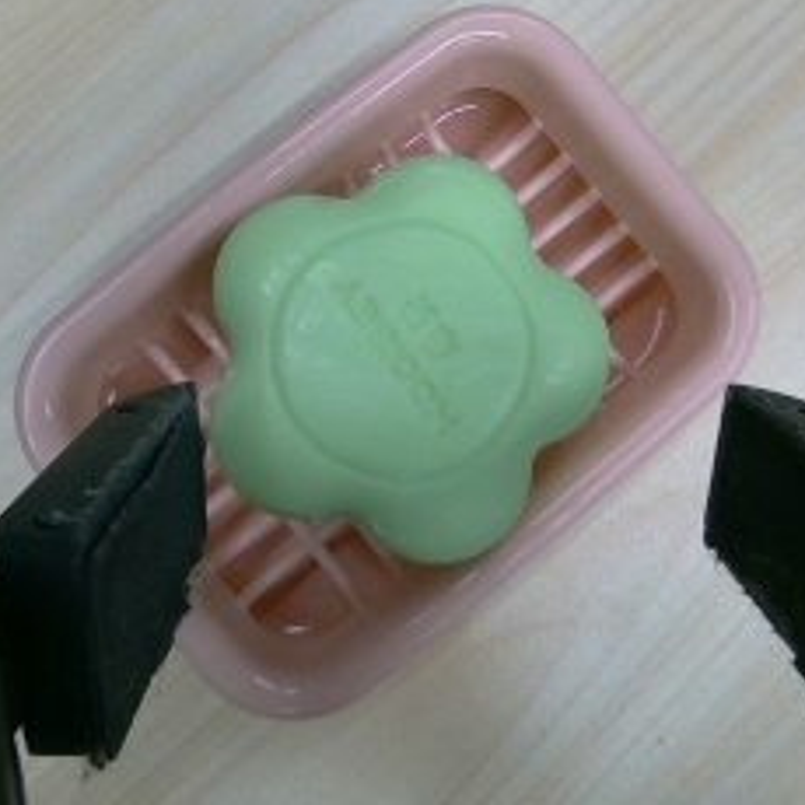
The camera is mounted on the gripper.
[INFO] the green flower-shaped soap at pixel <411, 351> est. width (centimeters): 6
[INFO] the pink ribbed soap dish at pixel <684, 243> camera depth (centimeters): 14
